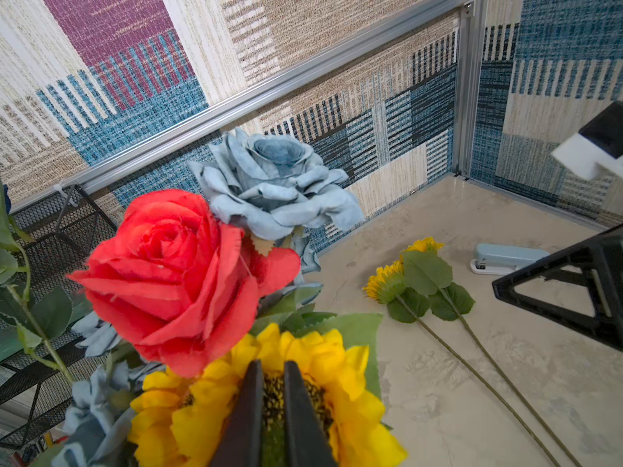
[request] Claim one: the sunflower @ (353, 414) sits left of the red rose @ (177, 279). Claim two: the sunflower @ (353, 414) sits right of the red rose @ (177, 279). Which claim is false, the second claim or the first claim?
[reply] the first claim
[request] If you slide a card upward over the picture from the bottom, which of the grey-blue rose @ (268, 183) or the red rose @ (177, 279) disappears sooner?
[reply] the red rose
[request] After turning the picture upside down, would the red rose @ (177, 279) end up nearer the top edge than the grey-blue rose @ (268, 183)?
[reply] yes
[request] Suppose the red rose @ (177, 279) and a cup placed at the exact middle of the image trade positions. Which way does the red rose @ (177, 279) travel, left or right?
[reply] right
